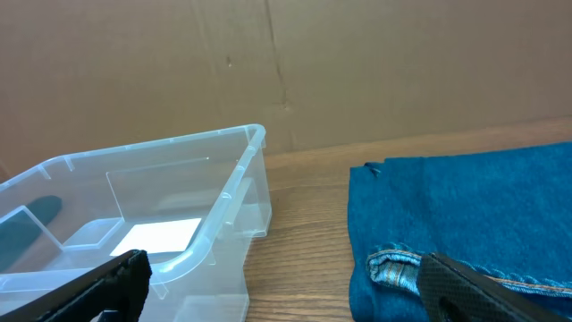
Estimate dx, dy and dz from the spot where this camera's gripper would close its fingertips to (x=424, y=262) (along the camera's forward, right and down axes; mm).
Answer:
(-2, 46, -2)

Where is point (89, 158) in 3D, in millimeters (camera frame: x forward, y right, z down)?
(491, -330, -2)

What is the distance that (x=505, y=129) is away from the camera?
54.3 centimetres

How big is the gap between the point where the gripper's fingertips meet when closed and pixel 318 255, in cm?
27.8

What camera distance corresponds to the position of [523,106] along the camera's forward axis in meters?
0.549

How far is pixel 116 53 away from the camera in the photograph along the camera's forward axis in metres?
0.627

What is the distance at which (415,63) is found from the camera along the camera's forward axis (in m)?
0.550

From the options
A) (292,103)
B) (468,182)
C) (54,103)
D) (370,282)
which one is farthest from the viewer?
(54,103)

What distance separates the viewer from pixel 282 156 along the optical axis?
64.7 centimetres

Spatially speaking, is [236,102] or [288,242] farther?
[236,102]

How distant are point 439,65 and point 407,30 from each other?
0.091 metres

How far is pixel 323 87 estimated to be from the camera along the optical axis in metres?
0.596

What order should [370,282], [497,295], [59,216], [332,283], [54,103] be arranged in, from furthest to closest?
1. [54,103]
2. [59,216]
3. [332,283]
4. [370,282]
5. [497,295]

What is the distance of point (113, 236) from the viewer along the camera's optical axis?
0.494 meters

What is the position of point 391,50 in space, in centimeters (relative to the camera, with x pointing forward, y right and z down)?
(54.8, 20.6, -20.7)

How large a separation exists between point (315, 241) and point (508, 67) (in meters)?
0.484

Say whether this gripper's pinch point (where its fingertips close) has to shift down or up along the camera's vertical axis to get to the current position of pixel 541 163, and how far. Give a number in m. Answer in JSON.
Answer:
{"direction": "up", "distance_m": 0.031}

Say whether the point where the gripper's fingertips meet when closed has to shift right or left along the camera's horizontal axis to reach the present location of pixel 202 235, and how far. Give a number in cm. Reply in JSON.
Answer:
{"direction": "left", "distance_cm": 5.9}

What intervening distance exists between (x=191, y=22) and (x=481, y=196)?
1.889ft

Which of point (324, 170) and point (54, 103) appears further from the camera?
point (54, 103)

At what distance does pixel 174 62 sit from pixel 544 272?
2.164 feet

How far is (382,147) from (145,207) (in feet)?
1.530

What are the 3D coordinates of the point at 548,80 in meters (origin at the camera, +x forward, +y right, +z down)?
(0.524, 0.483, -0.144)

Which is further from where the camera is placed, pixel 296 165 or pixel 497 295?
pixel 296 165

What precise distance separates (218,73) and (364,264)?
19.48 inches

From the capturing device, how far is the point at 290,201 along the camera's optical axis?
477mm

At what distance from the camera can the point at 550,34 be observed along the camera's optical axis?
496 millimetres
